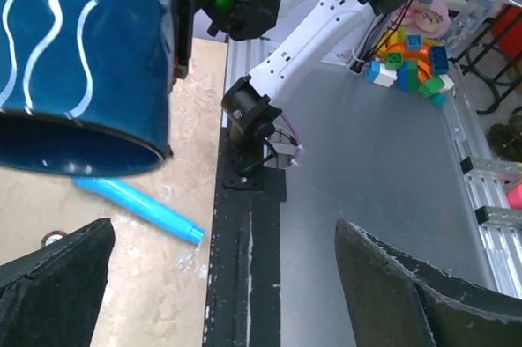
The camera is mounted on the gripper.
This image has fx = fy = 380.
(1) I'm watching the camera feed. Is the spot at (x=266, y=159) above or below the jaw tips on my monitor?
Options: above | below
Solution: above
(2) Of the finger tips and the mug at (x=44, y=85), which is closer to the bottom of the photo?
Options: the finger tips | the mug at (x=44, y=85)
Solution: the finger tips
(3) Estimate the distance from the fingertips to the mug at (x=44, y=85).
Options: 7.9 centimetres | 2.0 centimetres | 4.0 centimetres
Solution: 7.9 centimetres
